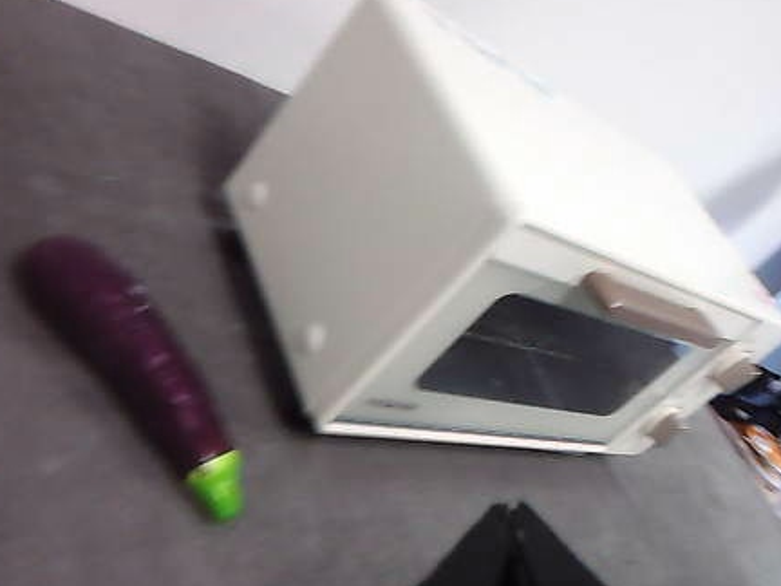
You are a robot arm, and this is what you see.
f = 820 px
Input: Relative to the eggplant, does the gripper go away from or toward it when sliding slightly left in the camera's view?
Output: Toward.
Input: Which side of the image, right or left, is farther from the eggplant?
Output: Right.
